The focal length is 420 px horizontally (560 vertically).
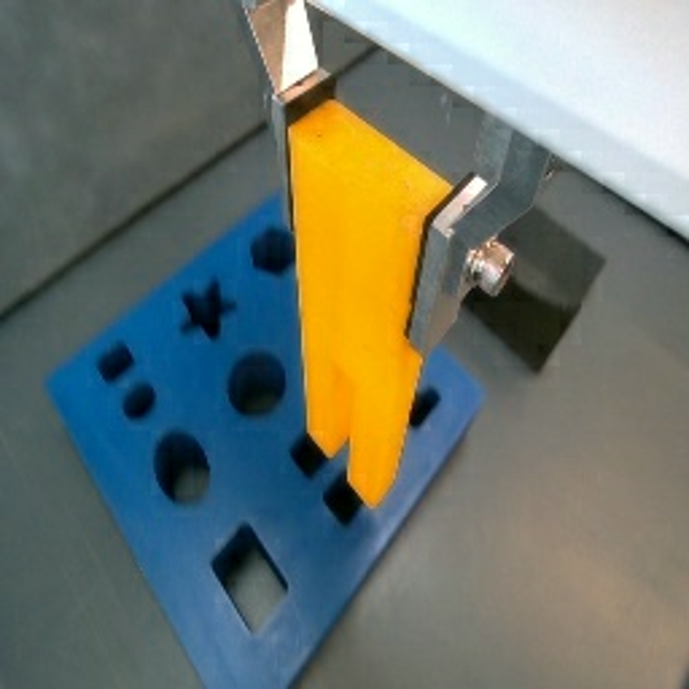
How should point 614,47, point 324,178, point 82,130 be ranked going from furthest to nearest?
point 82,130
point 324,178
point 614,47

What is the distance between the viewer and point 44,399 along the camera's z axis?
34.0 cm

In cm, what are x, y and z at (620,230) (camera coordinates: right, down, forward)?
(31.0, -9.6, 45.6)

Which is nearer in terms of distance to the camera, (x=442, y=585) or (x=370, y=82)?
(x=442, y=585)

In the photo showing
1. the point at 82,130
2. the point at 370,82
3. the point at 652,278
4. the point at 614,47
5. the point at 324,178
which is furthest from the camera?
the point at 370,82

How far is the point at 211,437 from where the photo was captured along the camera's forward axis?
28.2cm

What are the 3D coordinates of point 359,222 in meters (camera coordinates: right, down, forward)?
(0.007, -0.028, 0.125)

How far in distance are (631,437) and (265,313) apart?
0.313 metres

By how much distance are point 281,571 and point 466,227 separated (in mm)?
201

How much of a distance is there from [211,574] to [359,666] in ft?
0.353

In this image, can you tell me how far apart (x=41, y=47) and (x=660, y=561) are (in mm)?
595

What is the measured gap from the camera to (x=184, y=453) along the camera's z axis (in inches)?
12.06

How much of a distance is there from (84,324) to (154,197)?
0.402 feet

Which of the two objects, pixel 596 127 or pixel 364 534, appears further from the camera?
pixel 364 534

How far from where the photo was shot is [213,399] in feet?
0.964

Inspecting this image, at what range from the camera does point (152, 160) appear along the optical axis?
42.8 centimetres

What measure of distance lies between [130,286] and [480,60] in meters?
0.388

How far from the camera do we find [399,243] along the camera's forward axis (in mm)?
117

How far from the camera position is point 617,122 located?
0.204 ft

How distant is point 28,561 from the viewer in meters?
0.290

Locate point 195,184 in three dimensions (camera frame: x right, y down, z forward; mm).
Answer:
(-153, -132, 454)

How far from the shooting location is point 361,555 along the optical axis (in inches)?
10.07

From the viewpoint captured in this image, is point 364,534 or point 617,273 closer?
point 364,534
